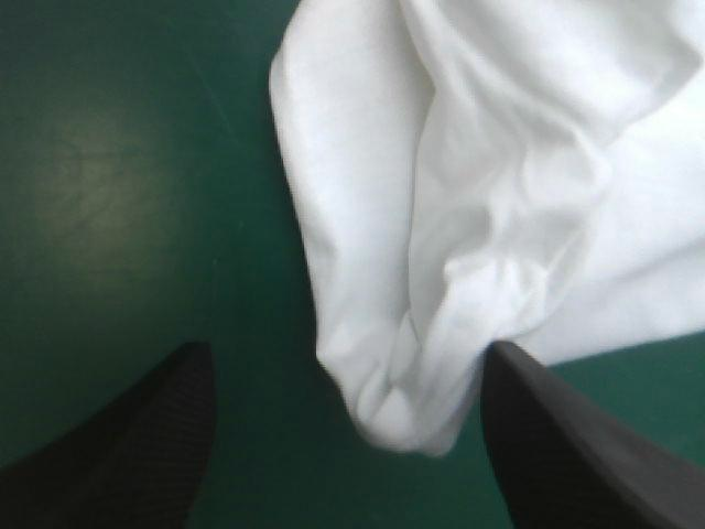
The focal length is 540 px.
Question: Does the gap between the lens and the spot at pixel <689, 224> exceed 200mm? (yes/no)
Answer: No.

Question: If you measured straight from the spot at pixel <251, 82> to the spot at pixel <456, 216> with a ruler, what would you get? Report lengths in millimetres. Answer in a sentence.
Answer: The spot at pixel <251, 82> and the spot at pixel <456, 216> sit about 60mm from each other.

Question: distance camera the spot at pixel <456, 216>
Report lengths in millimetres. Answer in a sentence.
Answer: The spot at pixel <456, 216> lies at roughly 128mm from the camera.

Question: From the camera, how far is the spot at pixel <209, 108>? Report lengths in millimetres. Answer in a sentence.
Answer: The camera's distance to the spot at pixel <209, 108> comes out to 136mm.

